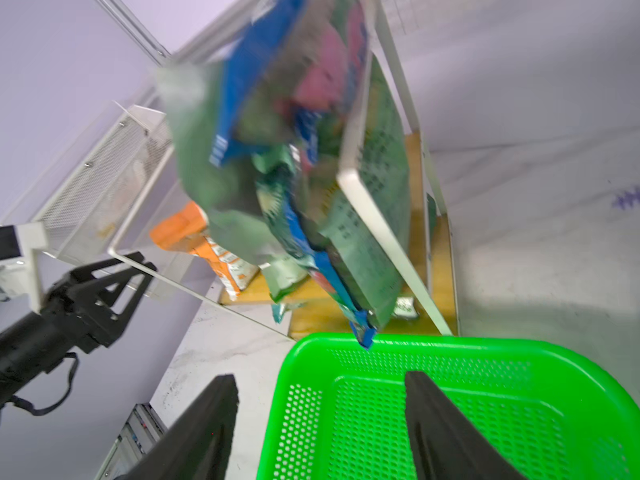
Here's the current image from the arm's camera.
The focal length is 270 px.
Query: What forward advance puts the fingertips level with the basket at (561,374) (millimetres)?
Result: 115 millimetres
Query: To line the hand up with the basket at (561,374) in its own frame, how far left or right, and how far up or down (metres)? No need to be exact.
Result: Right: 0.23 metres / down: 0.14 metres
